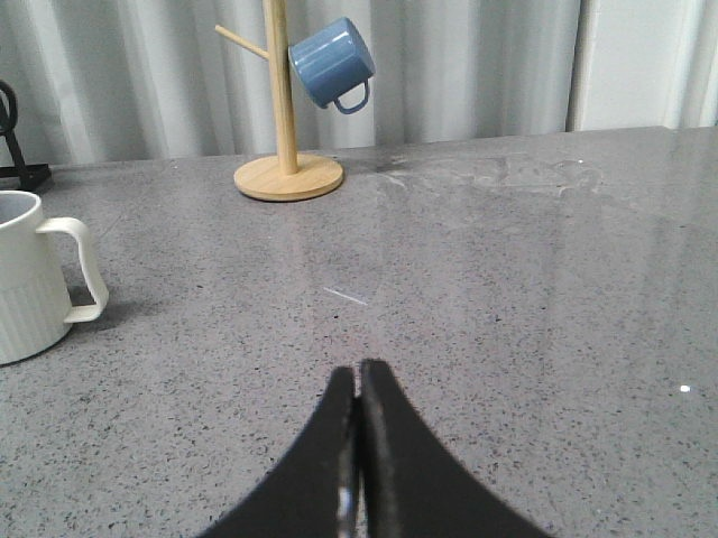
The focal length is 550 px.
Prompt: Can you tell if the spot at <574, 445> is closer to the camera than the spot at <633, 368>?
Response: Yes.

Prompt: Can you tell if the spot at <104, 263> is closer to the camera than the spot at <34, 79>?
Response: Yes.

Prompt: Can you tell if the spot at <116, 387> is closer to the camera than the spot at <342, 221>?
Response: Yes.

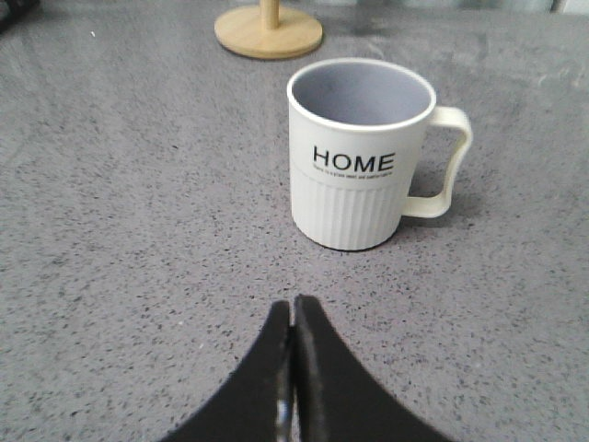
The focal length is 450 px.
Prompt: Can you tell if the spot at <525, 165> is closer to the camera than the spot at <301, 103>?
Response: No.

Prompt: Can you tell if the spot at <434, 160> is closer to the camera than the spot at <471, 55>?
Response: Yes.

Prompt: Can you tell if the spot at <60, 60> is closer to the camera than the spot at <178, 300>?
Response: No.

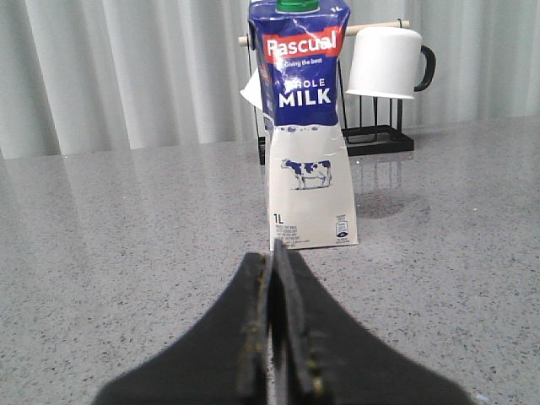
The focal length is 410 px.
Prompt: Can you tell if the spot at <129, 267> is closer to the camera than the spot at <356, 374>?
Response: No.

